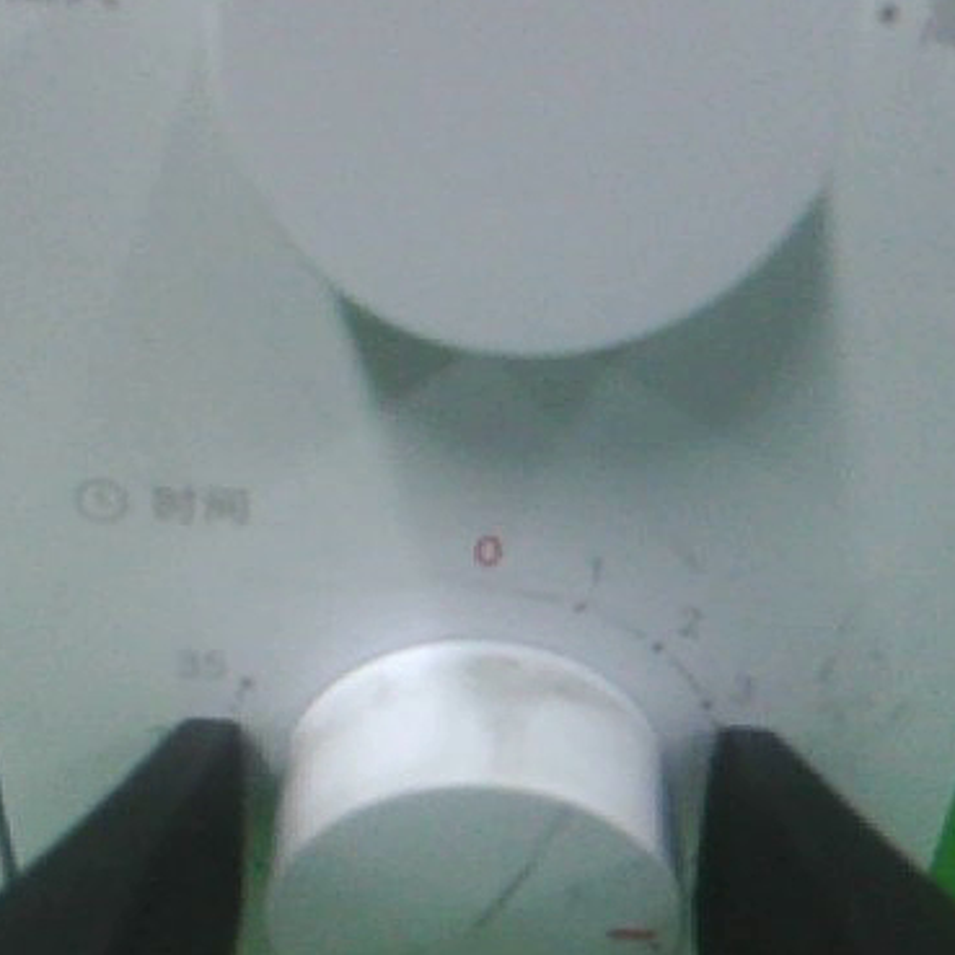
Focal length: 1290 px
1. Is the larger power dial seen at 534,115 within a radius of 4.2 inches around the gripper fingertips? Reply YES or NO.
YES
